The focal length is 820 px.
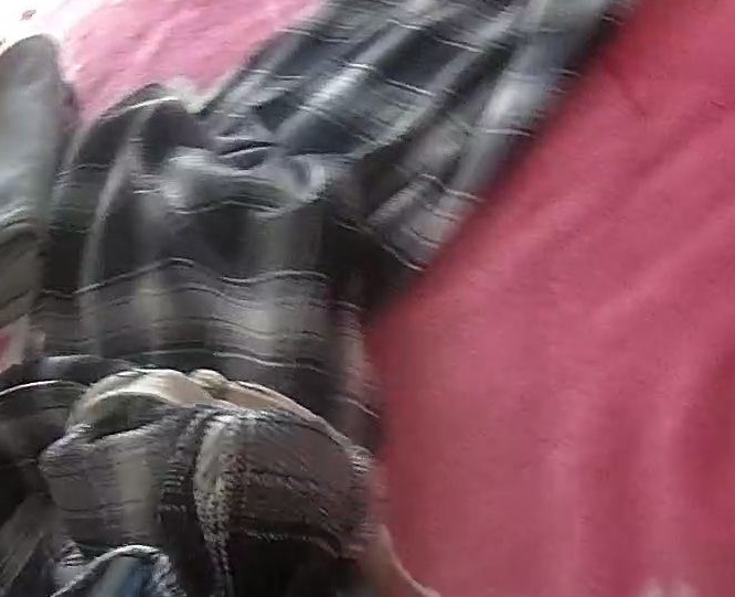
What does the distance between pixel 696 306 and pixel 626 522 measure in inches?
2.93

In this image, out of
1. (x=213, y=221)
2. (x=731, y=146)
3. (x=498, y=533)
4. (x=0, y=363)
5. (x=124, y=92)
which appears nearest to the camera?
(x=498, y=533)

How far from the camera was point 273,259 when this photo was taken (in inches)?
12.08

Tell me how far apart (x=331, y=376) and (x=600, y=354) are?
0.089 metres

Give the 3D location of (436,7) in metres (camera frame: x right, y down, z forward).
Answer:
(0.037, -0.144, 0.388)

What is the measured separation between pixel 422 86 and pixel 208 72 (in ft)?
0.646

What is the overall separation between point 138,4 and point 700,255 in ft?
1.718

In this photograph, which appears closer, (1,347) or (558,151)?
(558,151)

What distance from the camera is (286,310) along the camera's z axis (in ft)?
0.952

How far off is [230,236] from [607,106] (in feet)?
0.531

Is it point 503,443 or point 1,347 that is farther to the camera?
point 1,347

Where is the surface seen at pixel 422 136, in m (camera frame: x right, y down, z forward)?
(0.024, -0.068, 0.338)

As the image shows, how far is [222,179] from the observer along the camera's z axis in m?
0.335

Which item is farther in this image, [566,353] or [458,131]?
[458,131]

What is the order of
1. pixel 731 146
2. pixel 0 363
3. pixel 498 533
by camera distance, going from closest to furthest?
pixel 498 533 → pixel 731 146 → pixel 0 363

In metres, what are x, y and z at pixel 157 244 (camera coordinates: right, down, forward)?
(-0.085, -0.023, 0.327)

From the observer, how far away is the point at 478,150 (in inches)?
12.52

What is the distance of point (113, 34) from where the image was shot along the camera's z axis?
0.616m

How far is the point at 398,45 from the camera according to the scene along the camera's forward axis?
1.248 feet

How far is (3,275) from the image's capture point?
0.432m

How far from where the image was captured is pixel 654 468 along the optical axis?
22.3 cm

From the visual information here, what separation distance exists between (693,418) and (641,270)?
59 millimetres

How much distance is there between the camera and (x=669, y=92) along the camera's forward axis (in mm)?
306
